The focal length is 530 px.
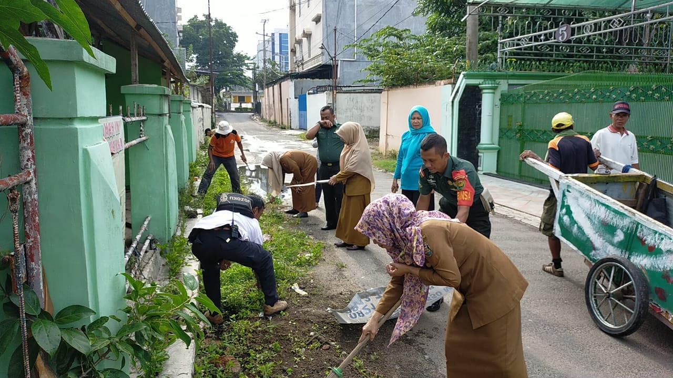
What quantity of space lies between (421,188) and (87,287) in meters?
3.01

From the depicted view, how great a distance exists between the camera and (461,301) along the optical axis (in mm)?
2787

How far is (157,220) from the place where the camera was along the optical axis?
17.7ft

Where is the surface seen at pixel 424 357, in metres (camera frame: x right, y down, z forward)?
(0.64, 1.22, 3.83)

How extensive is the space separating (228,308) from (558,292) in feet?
10.2

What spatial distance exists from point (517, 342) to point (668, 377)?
1.50 metres

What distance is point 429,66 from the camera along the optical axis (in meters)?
15.9

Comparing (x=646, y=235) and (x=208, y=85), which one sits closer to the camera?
(x=646, y=235)

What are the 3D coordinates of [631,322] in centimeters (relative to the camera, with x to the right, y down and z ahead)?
(213, 96, 382)

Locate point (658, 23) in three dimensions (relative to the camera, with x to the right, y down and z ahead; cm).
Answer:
(813, -420, 1341)

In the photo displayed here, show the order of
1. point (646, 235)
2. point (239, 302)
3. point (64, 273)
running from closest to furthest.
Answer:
point (64, 273)
point (646, 235)
point (239, 302)

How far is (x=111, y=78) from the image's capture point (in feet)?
29.3

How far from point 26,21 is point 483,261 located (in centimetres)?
221

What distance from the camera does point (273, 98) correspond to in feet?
140

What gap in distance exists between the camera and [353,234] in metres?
6.51

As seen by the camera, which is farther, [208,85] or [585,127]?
[208,85]

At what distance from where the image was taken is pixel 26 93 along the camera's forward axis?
2.01 meters

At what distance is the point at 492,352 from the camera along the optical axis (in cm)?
275

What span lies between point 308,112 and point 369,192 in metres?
25.0

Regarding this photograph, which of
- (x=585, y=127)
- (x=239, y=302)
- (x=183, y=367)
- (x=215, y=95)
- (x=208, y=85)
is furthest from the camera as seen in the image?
(x=215, y=95)

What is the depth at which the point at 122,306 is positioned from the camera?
2.74 meters

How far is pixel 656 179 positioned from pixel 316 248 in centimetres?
362
